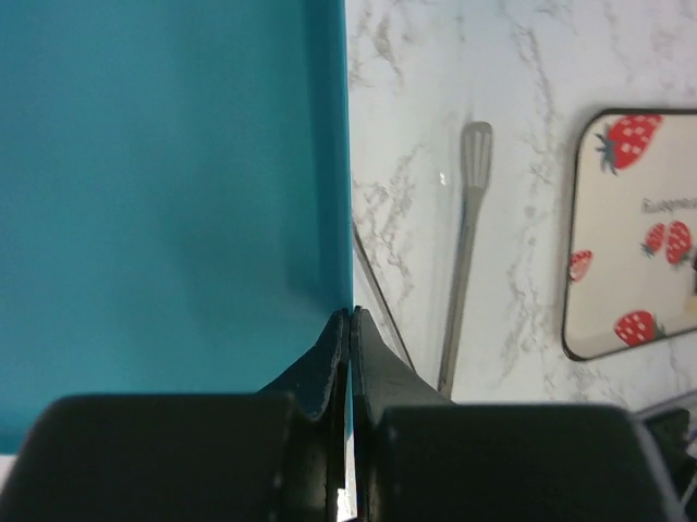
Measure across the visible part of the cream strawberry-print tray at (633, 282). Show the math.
True size ~ 26.8 cm
Opposite edges: (630, 110), (630, 347)
Size in pixels = 347 - 110 = 237 px
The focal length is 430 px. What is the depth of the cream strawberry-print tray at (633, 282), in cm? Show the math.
Distance from the camera = focal length * true size / size in pixels = 430 * 26.8 / 237 = 48.6 cm
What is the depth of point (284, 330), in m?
0.176
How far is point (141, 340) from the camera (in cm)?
17.7
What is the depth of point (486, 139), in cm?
38.2
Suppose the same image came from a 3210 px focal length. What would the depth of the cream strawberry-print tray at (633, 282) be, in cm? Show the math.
Distance from the camera = focal length * true size / size in pixels = 3210 * 26.8 / 237 = 363.0 cm
